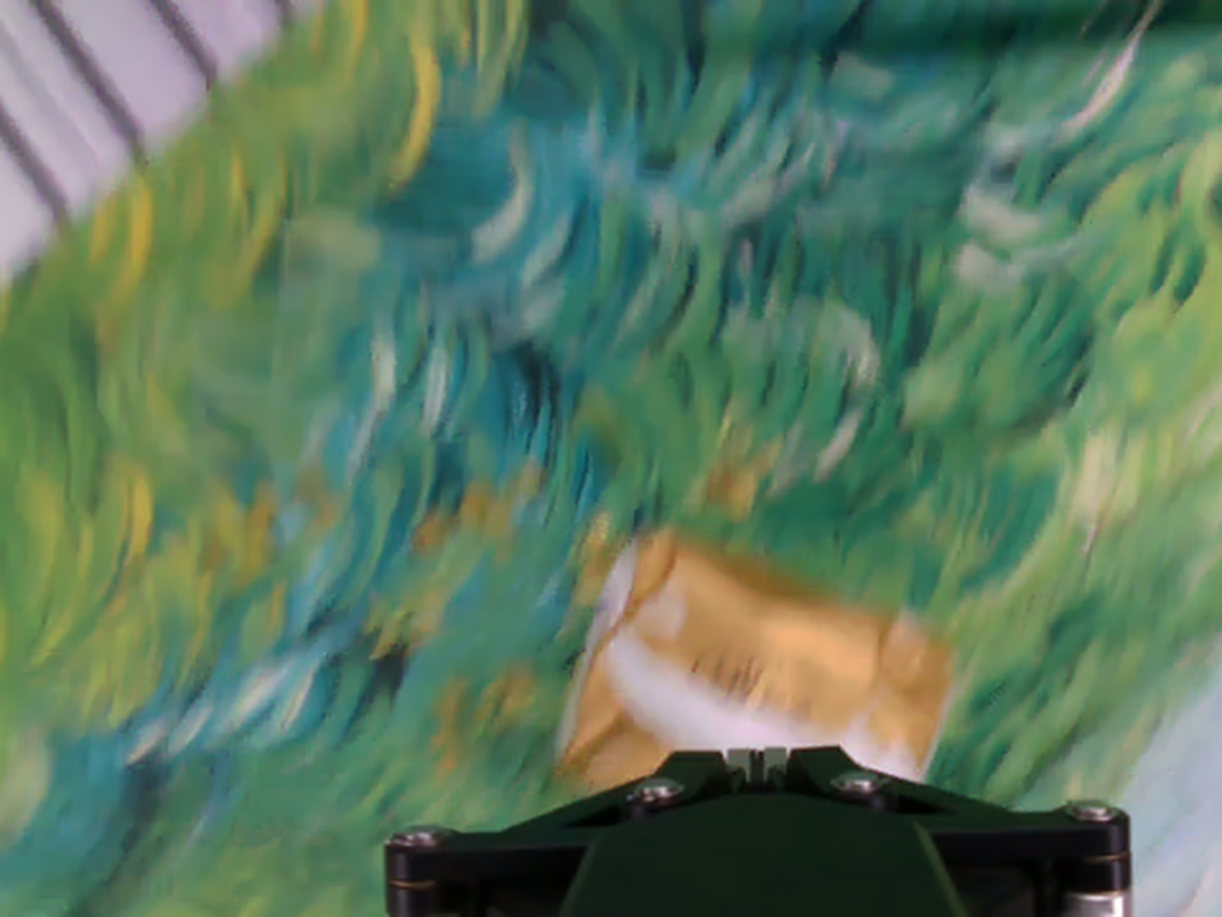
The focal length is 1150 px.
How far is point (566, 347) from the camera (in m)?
0.466
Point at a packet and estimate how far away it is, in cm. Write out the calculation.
Position in the image: (731, 663)
Endpoints: (586, 645), (929, 759)
Apparent span = √((929 - 586)² + (759 - 645)²) = 361 px
Real span ≈ 13.2 cm
Depth = focal length × real span / apparent span = 1150 × 13.2 / 361 = 42.0 cm
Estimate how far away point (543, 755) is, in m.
0.467
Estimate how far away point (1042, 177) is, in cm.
47.1
